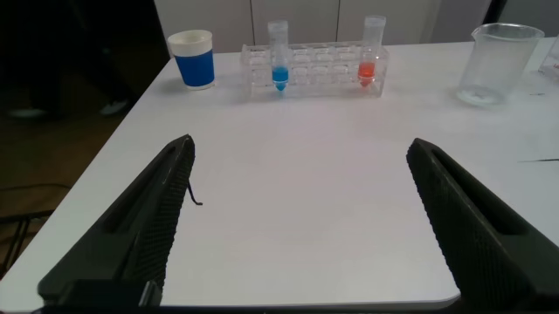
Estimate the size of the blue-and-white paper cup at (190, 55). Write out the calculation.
Physical span ~ 10.6 cm
Endpoints: (189, 31), (193, 89)
Span in the image = sqrt((193 - 189)**2 + (89 - 31)**2) = 58 px
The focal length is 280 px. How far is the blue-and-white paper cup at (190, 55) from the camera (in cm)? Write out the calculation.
Depth = focal length * physical span / span in the image = 280 * 10.6 / 58 = 51.2 cm
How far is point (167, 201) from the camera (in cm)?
8.9
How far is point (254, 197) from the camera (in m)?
0.33
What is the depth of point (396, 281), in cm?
24.7
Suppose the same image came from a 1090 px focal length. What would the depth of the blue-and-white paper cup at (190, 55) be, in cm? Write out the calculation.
Depth = focal length * physical span / span in the image = 1090 * 10.6 / 58 = 199.2 cm
